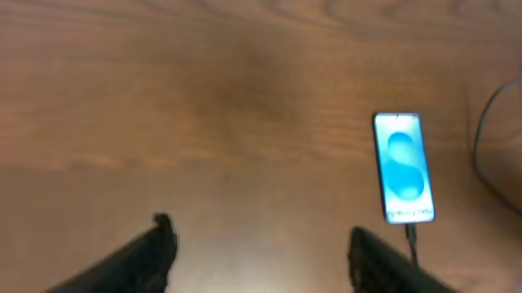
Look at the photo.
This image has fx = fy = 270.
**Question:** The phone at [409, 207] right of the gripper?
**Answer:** Yes.

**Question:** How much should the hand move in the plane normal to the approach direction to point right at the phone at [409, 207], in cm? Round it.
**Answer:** 21 to the right, then 17 down

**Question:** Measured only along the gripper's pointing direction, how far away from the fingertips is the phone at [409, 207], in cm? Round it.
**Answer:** 23

